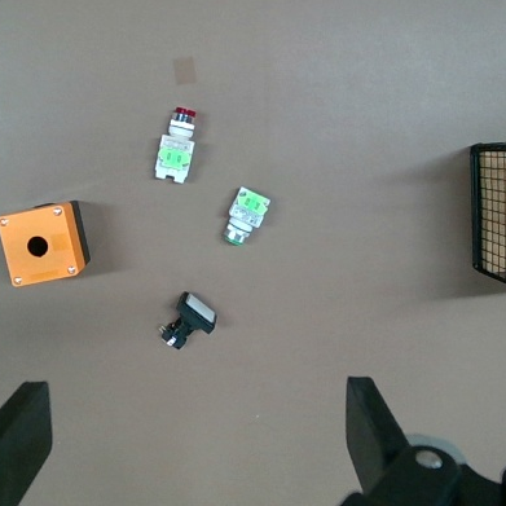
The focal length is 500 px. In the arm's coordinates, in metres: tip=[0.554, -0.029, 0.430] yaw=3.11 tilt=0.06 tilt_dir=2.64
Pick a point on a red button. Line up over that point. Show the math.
Red button: pixel (176, 148)
Where the gripper would land: (205, 211)
Gap right in the picture ≈ -0.030 m
Gap up in the picture ≈ 0.076 m
Picture right, in the arm's axes = (cos(yaw), sin(yaw)) = (cos(3.11), sin(3.11)) = (-1.000, 0.032)
Picture up, in the arm's axes = (-sin(yaw), cos(yaw)) = (-0.032, -1.000)
Move = gap right × picture right + gap up × picture up = -0.030 × (-1.000, 0.032) + 0.076 × (-0.032, -1.000) = (0.028, -0.077) m
New position = tip + move = (0.554, -0.029) + (0.028, -0.077) = (0.582, -0.106) m
Distance to move = √(0.028² + (-0.077)²) = 0.082 m
Lined up before moving (within 0.02 m)? 0.082 ≥ 0.02, so no
